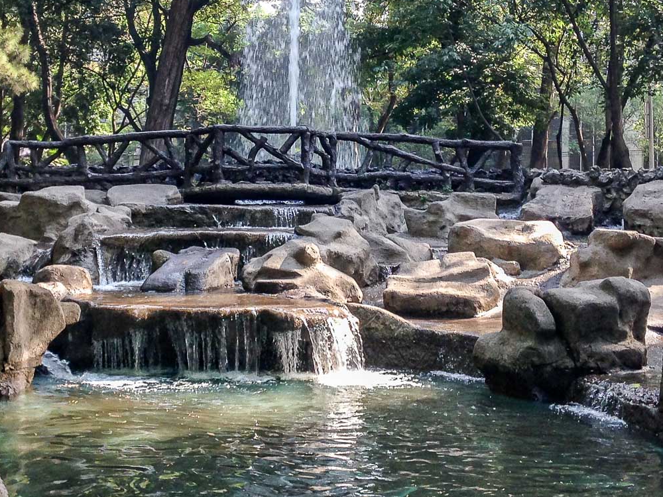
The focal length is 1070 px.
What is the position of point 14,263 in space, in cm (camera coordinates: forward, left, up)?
(1227, 368, -17)

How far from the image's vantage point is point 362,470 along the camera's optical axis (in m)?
5.66

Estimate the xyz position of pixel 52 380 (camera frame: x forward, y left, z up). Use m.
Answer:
(8.34, 2.20, -1.03)

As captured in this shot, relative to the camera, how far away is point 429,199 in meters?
16.8

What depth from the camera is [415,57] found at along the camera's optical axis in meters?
22.7

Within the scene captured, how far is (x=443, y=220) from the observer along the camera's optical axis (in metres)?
15.5

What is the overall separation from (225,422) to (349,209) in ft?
27.3

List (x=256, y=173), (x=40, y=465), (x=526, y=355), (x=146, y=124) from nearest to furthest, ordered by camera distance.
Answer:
1. (x=40, y=465)
2. (x=526, y=355)
3. (x=256, y=173)
4. (x=146, y=124)

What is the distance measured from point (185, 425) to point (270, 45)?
709 inches

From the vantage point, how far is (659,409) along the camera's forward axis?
6409 mm

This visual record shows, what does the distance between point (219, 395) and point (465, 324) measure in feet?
9.09

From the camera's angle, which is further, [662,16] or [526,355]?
[662,16]

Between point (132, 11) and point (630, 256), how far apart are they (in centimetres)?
1618

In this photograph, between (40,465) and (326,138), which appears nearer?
(40,465)

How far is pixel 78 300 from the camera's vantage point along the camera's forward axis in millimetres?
9193

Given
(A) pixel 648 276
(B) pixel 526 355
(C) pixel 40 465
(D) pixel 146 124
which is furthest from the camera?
(D) pixel 146 124

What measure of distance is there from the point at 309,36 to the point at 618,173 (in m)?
8.93

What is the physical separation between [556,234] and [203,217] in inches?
182

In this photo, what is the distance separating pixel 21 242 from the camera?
12.9 metres

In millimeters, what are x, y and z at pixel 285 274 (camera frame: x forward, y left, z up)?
(10560, 456, -251)

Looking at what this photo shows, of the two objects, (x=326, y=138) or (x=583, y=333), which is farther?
(x=326, y=138)

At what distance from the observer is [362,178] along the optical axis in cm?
1767

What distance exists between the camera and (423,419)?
22.8 feet
